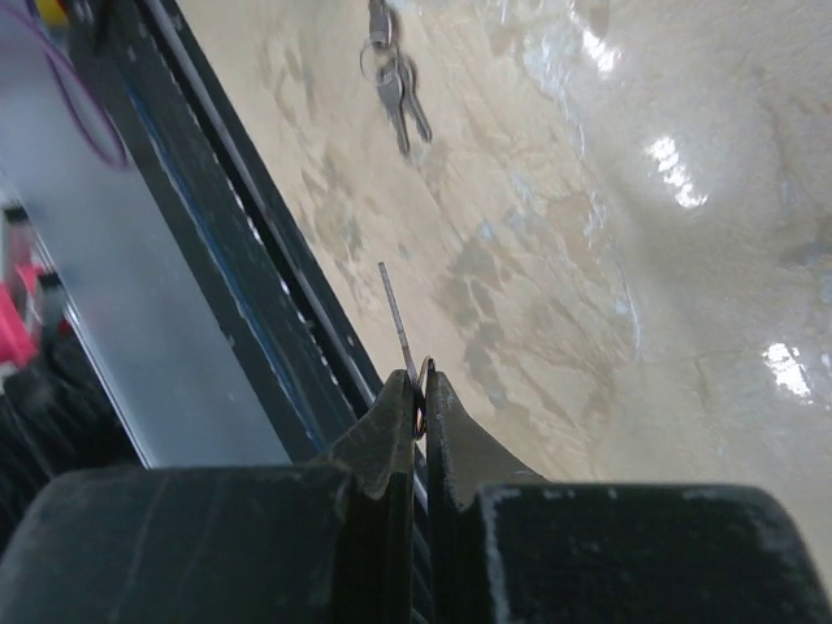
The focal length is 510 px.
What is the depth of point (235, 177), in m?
0.35
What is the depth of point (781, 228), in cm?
15.6
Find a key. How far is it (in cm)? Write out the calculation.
Pixel: (391, 87)
Opposite edges: (385, 65), (406, 154)
Apparent span = √((406 - 385)² + (154 - 65)²) = 91 px
Actual span ≈ 4.1 cm
Depth = focal length × actual span / apparent span = 510 × 4.1 / 91 = 23.0 cm
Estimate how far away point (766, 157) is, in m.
0.15
